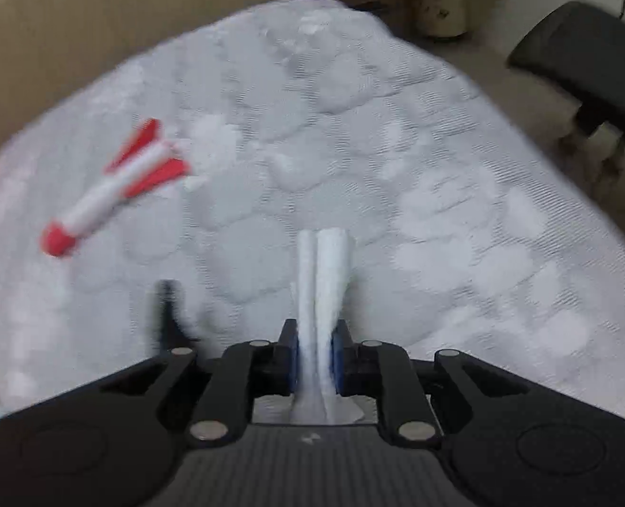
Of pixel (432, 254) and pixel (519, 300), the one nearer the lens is pixel (519, 300).
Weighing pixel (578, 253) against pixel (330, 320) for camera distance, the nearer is pixel (330, 320).
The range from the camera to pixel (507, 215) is 0.22 m.
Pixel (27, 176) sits 0.42 m from the camera.
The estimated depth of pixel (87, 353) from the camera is 0.23 m.
